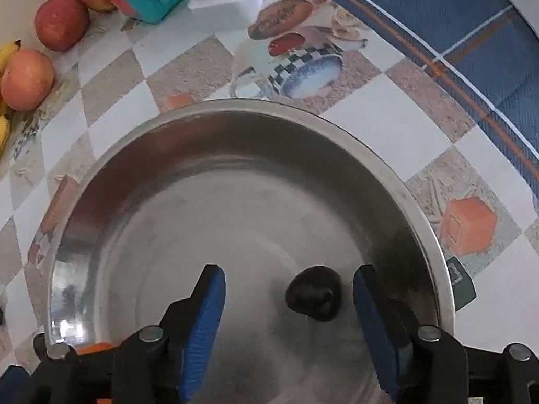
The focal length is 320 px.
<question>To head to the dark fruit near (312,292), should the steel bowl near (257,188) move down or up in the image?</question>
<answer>Down</answer>
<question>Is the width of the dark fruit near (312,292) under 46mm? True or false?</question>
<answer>True</answer>
